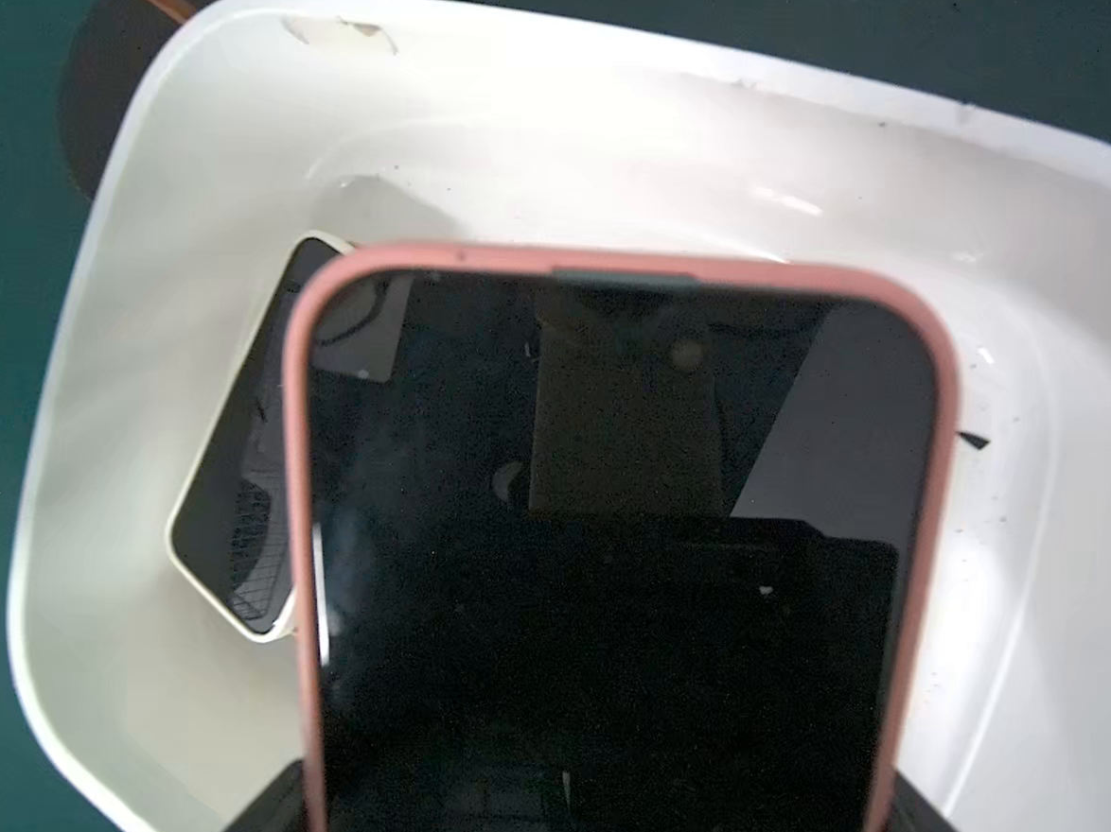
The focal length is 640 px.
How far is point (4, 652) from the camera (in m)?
0.362
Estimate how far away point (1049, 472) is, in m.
0.207
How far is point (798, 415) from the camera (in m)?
0.072
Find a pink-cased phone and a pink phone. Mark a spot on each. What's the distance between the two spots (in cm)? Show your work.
Pink-cased phone: pixel (391, 257), depth ≈ 6.9 cm
Pink phone: pixel (561, 446), depth ≈ 7.2 cm
Gap in the image plane ≈ 2.6 cm
Depth gap = 7.2 − 6.9 = 0.3 cm
Straight-line distance = √(gap in the image plane² + depth gap²) = √(2.6² + 0.3²) = 2.6 cm
